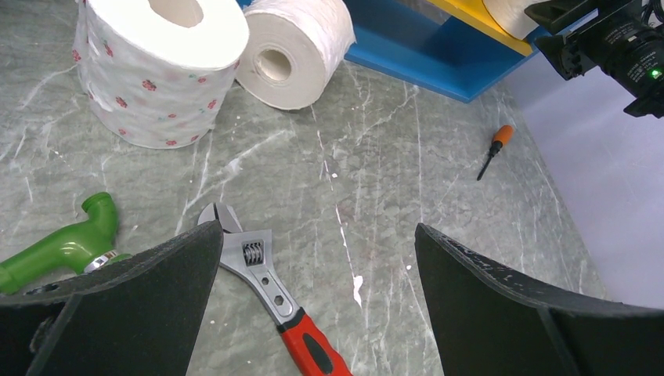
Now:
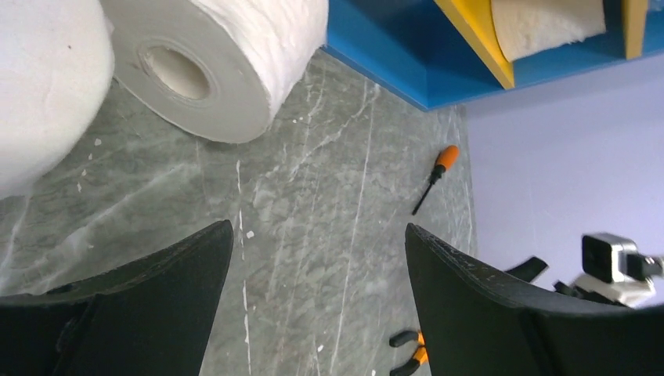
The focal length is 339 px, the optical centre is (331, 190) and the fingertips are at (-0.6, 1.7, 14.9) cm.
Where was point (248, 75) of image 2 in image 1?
[309, 45]
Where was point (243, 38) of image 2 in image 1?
[303, 26]
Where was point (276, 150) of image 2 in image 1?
[343, 125]
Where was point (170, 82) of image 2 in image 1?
[270, 74]
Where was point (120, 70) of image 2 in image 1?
[245, 77]
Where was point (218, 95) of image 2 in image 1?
[296, 69]
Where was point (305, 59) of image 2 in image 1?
[342, 43]
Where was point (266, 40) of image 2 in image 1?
[315, 26]
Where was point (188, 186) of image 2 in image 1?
[289, 143]
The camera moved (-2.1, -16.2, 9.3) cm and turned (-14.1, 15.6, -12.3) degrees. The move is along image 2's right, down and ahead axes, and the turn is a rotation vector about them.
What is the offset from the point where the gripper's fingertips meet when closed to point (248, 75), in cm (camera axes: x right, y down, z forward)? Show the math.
Match in image 1: (309, 45)
Lens distortion: small
Without the rotation = (309, 45) rotated by (14.1, -15.6, 12.3) degrees = (250, -91)
Disparity in y = -91 - 75 = -166 px
Pixels from centre = -91 - 190 = -281 px
Depth = (focal length · move down - pixels from centre · move ahead) / disparity = (339 · (-16.2) - (-281) · 9.3) / (-166) = (-5491.8 - (-2613.3)) / (-166) = -2878.5 / (-166) = 17.3 cm
Right of the camera = (x - centre x) · depth / focal length = (248 - 331) · 17.3 / 339 = -4.2 cm
Down from the camera = (y - centre y) · depth / focal length = (75 - 190) · 17.3 / 339 = -5.9 cm
From the fingertips = (right, down, depth) - fingertips = (-4.2, -5.9, 17.3) - (-0.6, 1.7, 14.9) = (-3.6, -7.6, 2.4) cm
If I closed now, would that point be between the fingertips? no
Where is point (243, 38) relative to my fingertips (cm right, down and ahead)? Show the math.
Match in image 1: (303, 26)
Lens distortion: small
Without the rotation = (303, 26) rotated by (14.1, -15.6, 12.3) degrees = (247, -121)
Disparity in y = -121 - 38 = -159 px
Pixels from centre = -121 - 190 = -311 px
Depth = (focal length · move down - pixels from centre · move ahead) / disparity = (339 · (-16.2) - (-311) · 9.3) / (-159) = (-5491.8 - (-2892.3)) / (-159) = -2599.5 / (-159) = 16.3 cm
Right of the camera = (x - centre x) · depth / focal length = (243 - 331) · 16.3 / 339 = -4.2 cm
Down from the camera = (y - centre y) · depth / focal length = (38 - 190) · 16.3 / 339 = -7.3 cm
From the fingertips = (right, down, depth) - fingertips = (-4.2, -7.3, 16.3) - (-0.6, 1.7, 14.9) = (-3.6, -9.0, 1.4) cm
If I closed now, would that point be between the fingertips? no
